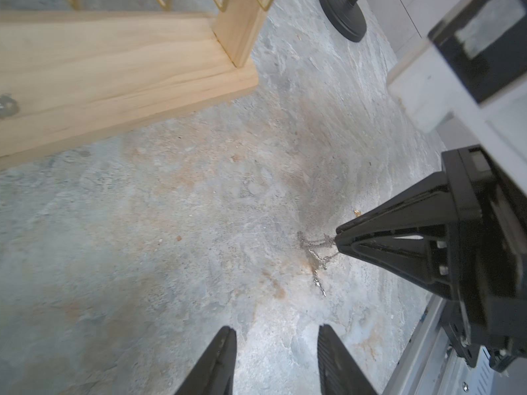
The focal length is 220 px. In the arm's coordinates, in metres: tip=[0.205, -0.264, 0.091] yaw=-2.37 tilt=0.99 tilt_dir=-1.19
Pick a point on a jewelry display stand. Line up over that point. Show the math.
Jewelry display stand: at (106, 73)
Where the gripper would land: (220, 323)
Error right in the image ≈ -0.105 m
Error up in the image ≈ 0.155 m
Image right, in the arm's axes = (cos(yaw), sin(yaw)) = (cos(-2.37), sin(-2.37)) = (-0.717, -0.697)
Image up, in the arm's axes = (-sin(yaw), cos(yaw)) = (0.697, -0.717)
Move = error right × image right + error up × image up = -0.105 × (-0.717, -0.697) + 0.155 × (0.697, -0.717) = (0.183, -0.038) m
New position = tip + move = (0.205, -0.264) + (0.183, -0.038) = (0.388, -0.302) m
Distance to move = √(0.183² + (-0.038)²) = 0.187 m
Already lined up (within 0.02 m)? 0.187 ≥ 0.02, so no
